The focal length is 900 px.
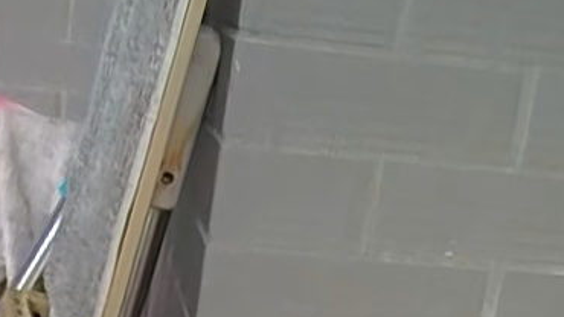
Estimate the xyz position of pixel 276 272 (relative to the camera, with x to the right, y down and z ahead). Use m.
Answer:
(-0.003, 0.055, 0.437)

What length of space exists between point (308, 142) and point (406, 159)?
0.05 meters

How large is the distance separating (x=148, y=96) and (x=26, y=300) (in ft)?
0.57

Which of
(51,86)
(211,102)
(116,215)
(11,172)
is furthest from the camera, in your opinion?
(51,86)

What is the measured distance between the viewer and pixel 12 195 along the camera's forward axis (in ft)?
1.88

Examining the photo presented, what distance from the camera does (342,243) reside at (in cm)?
43.9

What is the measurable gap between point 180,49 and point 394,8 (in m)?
0.11

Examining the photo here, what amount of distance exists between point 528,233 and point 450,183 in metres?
0.05

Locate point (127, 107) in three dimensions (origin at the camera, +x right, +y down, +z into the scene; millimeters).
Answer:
(-71, -24, 411)

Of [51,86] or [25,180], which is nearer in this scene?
[25,180]

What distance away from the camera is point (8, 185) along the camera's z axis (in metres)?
0.58

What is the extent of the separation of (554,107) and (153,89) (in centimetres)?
20.0

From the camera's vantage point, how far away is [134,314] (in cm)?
46.9

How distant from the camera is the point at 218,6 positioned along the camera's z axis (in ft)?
1.45

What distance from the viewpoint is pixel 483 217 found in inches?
17.89

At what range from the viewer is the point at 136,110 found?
40.1 cm

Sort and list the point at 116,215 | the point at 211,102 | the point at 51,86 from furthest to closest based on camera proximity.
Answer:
the point at 51,86 → the point at 211,102 → the point at 116,215

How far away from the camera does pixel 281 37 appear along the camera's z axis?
1.345ft

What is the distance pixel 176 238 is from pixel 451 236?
0.16 meters

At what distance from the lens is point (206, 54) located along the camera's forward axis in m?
0.44

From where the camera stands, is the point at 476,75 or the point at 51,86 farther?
the point at 51,86

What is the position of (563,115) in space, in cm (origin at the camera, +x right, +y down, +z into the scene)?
(13.9, -2.2, 45.3)
